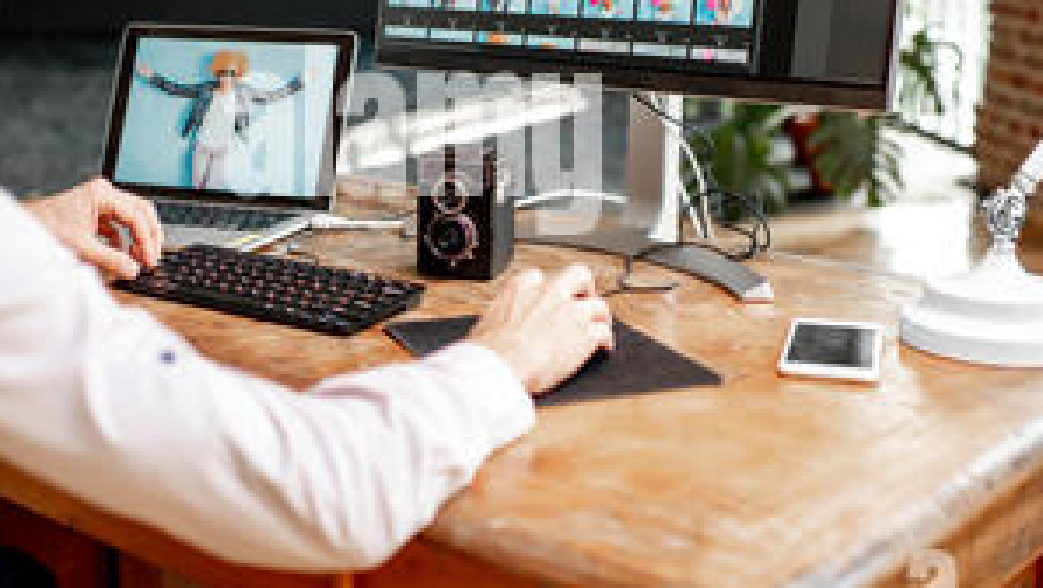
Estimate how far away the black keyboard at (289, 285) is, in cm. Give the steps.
Opposite edges: (117, 285), (422, 295)
Physical size across the line of sight ≈ 30.5 cm
Apparent size = √((422 - 117)² + (295 - 285)²) = 305 px
Focal length ≈ 1480 px
Depth = focal length · physical size / apparent size = 1480 · 30.5 / 305 = 148.0 cm
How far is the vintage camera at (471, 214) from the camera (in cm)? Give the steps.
Opposite edges: (454, 146), (454, 280)
Physical size across the line of sight ≈ 14.3 cm
Apparent size = 280 - 146 = 134 px
Depth = focal length · physical size / apparent size = 1480 · 14.3 / 134 = 157.9 cm
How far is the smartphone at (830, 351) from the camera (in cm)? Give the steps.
Opposite edges: (782, 345), (884, 354)
Physical size across the line of sight ≈ 8.8 cm
Apparent size = √((884 - 782)² + (354 - 345)²) = 102 px
Depth = focal length · physical size / apparent size = 1480 · 8.8 / 102 = 127.7 cm
